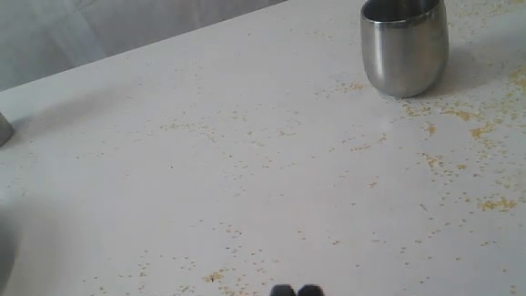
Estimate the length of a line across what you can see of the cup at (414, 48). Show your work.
True size ≈ 7.1 cm
Edge pixels: (362, 48), (448, 48)
Apparent size = 448 - 362 = 86 px
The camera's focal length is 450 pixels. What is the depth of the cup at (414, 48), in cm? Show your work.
Depth = focal length × true size / apparent size = 450 × 7.1 / 86 = 37.2 cm
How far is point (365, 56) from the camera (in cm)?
40.1
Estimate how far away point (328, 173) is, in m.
0.360
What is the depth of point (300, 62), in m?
0.513
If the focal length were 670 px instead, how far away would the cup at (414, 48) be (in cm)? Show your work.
Depth = focal length × true size / apparent size = 670 × 7.1 / 86 = 55.3 cm
